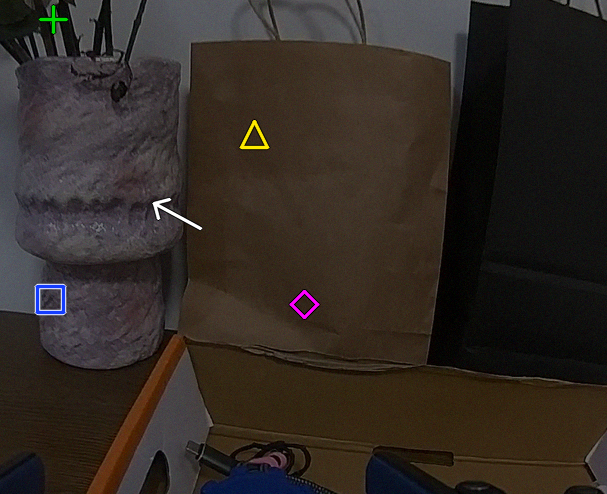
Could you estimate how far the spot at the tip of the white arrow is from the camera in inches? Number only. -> 13.9
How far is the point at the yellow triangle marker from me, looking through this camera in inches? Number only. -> 15.1
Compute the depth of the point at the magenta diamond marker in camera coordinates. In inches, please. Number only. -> 15.5
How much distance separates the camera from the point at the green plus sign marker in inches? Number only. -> 12.4
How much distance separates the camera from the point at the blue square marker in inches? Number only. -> 14.3
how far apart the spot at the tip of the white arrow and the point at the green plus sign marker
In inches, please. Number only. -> 6.5
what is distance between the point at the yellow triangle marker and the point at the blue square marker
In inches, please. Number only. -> 8.2
